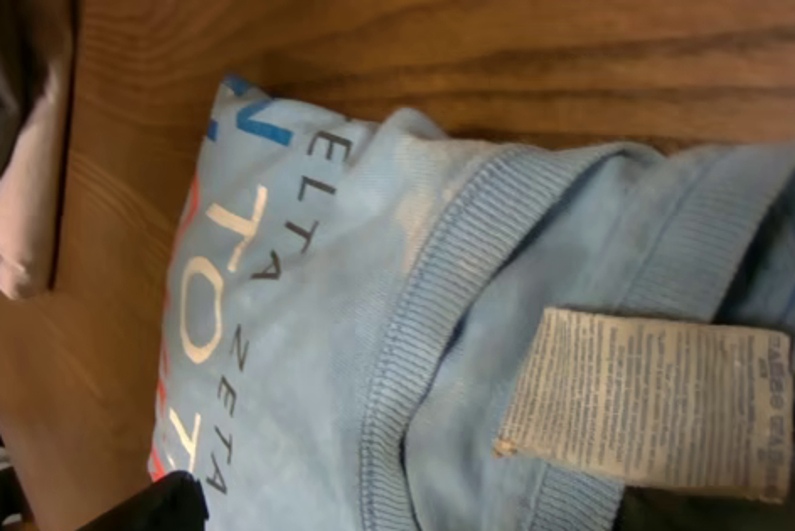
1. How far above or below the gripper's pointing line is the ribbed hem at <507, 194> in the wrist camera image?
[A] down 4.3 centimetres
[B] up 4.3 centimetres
[B]
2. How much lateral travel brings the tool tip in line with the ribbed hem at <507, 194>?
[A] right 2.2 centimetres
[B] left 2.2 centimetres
[A]
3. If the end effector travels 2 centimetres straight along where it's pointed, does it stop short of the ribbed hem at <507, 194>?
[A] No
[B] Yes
[B]
